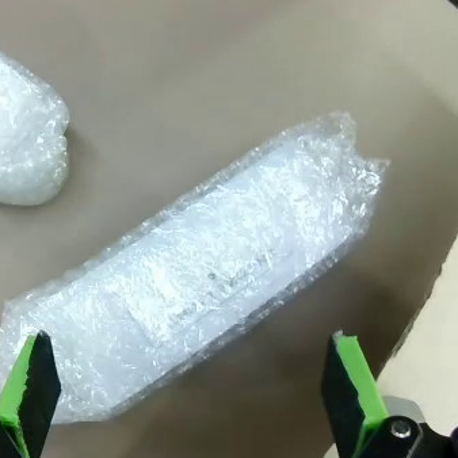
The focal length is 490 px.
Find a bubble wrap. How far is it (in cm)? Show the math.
Position in the image: (210, 264)
Endpoints: (153, 216), (228, 339)
Size in the image = sqrt((228 - 153)**2 + (339 - 216)**2) = 144 px
Physical size ~ 5.4 cm
Distance = focal length * physical size / size in the image = 490 * 5.4 / 144 = 18.4 cm
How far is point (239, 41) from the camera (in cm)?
27.9
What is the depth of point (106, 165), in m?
0.259
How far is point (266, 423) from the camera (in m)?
0.243
